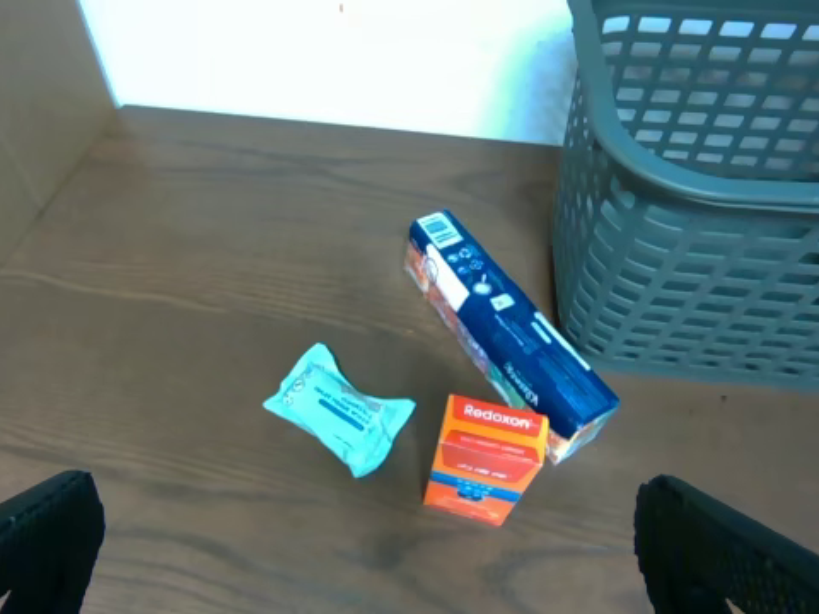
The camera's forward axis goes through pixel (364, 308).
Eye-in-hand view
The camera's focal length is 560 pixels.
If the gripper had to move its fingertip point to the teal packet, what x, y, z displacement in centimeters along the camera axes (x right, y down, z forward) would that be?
(-0.8, 6.6, 39.2)
